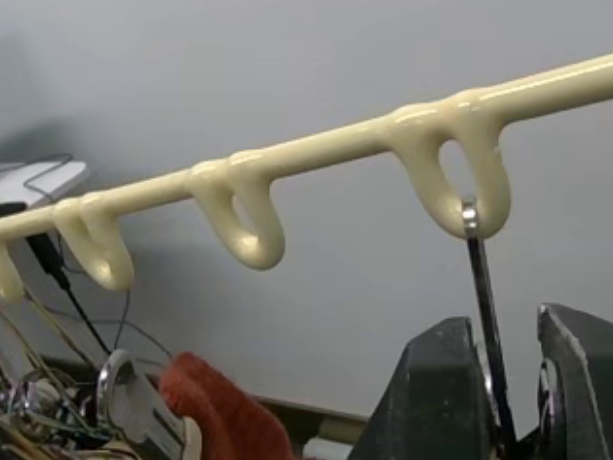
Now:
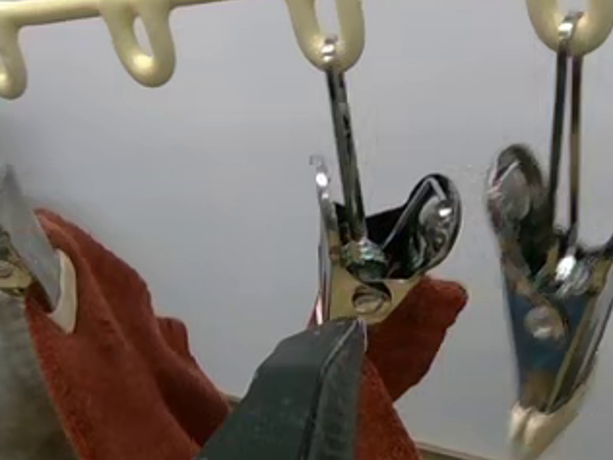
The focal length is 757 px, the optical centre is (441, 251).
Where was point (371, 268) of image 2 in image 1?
moved
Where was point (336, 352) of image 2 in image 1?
on the gripper
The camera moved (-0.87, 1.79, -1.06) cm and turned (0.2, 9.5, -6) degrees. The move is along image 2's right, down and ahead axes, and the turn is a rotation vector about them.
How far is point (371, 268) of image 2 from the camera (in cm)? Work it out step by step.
In image 1: it moved, so can't triangulate
Estimated depth ~ 16.6 cm
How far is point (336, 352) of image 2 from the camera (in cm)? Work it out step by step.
In image 1: it moves with the camera, so can't triangulate
Estimated depth ~ 8.7 cm
